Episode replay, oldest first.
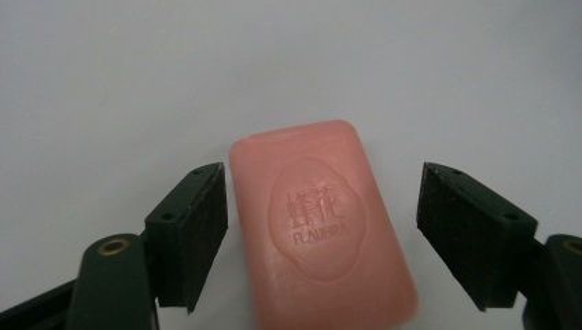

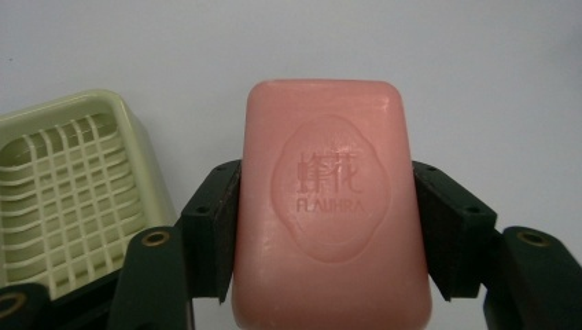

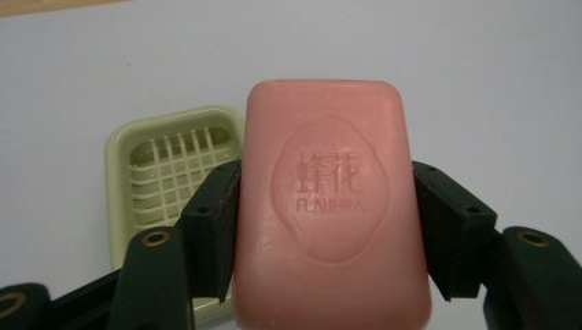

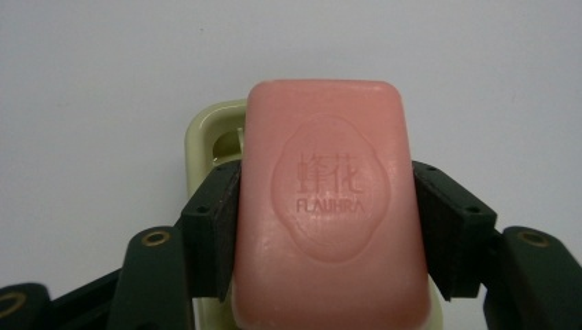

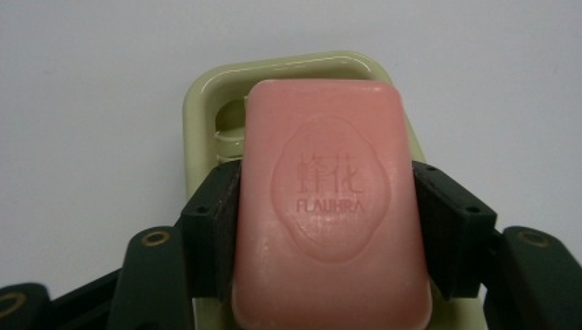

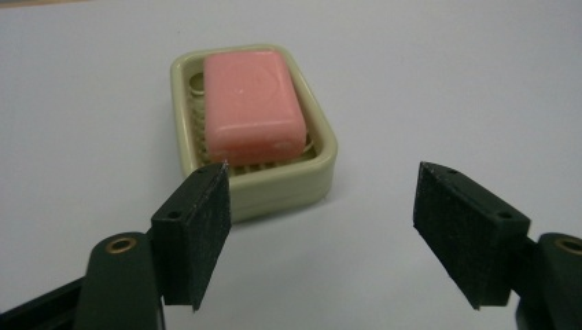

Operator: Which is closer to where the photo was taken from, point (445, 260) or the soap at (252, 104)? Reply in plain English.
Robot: Between point (445, 260) and the soap at (252, 104), the one closer to the camera is point (445, 260).
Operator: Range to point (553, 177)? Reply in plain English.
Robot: Relative to the camera, point (553, 177) sits at a depth of 19.9 cm.
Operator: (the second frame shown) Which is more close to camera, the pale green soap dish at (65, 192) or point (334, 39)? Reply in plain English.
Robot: Looking at the pale green soap dish at (65, 192) and point (334, 39), the camera sits closer to the pale green soap dish at (65, 192).
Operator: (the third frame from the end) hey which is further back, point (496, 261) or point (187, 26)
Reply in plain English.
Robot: Comparing how far point (496, 261) and point (187, 26) are from the camera, the farther is point (187, 26).
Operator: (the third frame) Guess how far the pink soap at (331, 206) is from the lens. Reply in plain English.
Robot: The pink soap at (331, 206) has a depth from the camera of 7.7 cm.
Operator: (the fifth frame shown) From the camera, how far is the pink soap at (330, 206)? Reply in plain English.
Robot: The distance from the camera to the pink soap at (330, 206) is 7.7 cm.
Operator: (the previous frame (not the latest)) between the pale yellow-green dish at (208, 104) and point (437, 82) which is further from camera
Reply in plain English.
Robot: In terms of distance to the camera, between the pale yellow-green dish at (208, 104) and point (437, 82) the larger belongs to point (437, 82).
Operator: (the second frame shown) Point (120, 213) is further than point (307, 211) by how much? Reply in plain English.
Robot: Point (120, 213) sits deeper in the scene than point (307, 211), by 8.6 cm.
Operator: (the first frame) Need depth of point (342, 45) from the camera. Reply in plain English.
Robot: Seen from the camera, point (342, 45) lies at a depth of 17.4 cm.
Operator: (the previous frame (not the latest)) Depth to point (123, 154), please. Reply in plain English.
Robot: The camera is separated from point (123, 154) by 13.9 cm.
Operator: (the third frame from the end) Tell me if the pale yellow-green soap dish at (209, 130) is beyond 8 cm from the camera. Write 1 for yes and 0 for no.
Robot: 1
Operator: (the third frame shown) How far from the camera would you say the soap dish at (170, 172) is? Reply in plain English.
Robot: The distance from the camera to the soap dish at (170, 172) is 18.8 cm.
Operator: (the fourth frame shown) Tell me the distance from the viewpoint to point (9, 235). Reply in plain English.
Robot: Looking through the camera, point (9, 235) is about 14.1 cm away.
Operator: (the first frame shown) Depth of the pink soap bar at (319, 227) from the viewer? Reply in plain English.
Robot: The estimated depth of the pink soap bar at (319, 227) from the camera is 10.0 cm.
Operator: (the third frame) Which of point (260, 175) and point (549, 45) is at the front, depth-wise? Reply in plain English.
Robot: Of point (260, 175) and point (549, 45), nearest the camera position is point (260, 175).
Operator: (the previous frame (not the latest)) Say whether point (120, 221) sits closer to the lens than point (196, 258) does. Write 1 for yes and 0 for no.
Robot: 0
